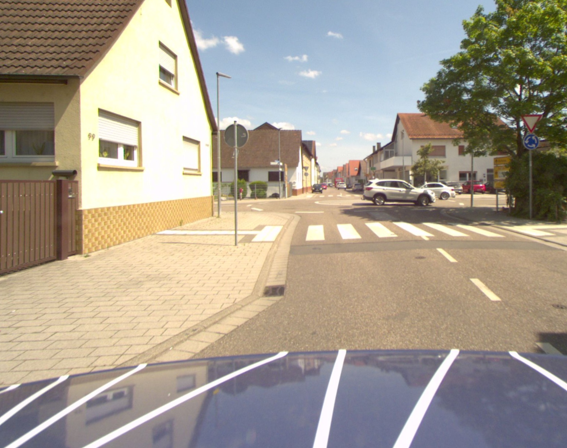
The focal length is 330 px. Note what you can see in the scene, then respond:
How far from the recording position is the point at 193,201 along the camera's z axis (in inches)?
524

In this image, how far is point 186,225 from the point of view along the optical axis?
42.2 ft

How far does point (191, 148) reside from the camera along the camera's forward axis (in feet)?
43.7

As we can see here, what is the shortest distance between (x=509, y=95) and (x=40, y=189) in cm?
1896

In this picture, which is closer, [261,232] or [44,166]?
[44,166]

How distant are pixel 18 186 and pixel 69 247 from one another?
5.39 feet

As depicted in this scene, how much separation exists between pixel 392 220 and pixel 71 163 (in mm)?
10130

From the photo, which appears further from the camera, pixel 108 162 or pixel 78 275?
pixel 108 162

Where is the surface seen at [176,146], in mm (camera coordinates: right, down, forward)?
(-3482, -2674, 11915)

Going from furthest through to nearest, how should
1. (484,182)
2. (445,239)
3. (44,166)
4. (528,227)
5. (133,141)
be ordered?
(484,182) > (528,227) > (133,141) > (445,239) > (44,166)

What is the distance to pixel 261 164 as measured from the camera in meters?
38.9

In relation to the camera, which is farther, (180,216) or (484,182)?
(484,182)

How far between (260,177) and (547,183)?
30596mm

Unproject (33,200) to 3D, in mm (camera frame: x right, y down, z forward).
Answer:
(-4311, -474, 6820)

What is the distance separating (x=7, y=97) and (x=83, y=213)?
2.75 m

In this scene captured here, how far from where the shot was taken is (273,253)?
828 centimetres

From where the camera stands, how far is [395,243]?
8.50 m

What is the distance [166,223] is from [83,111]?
436cm

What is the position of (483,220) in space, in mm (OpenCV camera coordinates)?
(8289, -114, 12571)

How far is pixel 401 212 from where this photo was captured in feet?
52.7

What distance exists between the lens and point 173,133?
1164 cm

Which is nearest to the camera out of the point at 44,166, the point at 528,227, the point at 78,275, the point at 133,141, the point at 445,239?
the point at 78,275

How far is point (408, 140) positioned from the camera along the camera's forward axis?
3900cm
